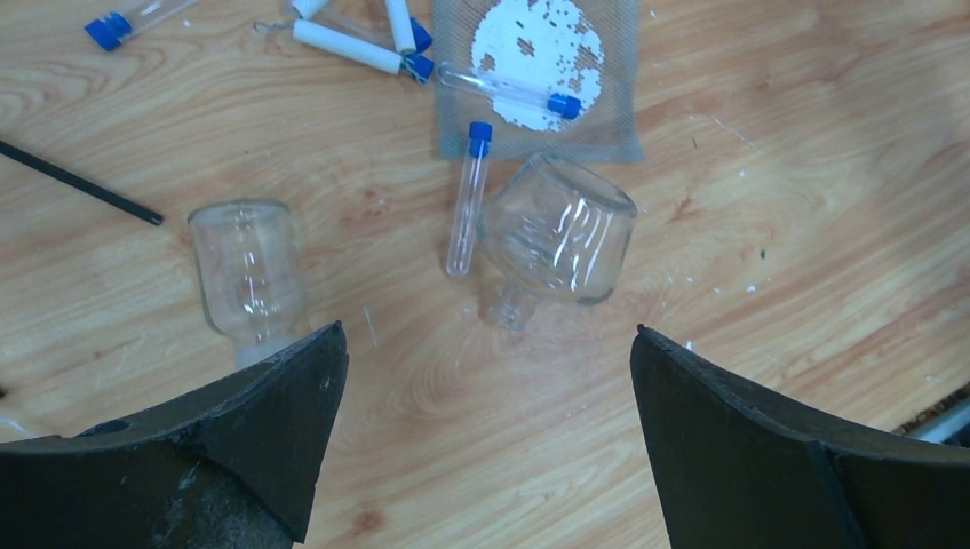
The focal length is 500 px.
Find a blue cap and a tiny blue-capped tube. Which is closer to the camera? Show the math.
Blue cap: at (109, 29), depth: about 23.7 cm
Tiny blue-capped tube: at (479, 130), depth: about 26.6 cm
Depths: 23.7 < 26.6
Closer: blue cap
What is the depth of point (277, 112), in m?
0.26
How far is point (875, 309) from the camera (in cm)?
35.0
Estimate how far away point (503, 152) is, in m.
0.29
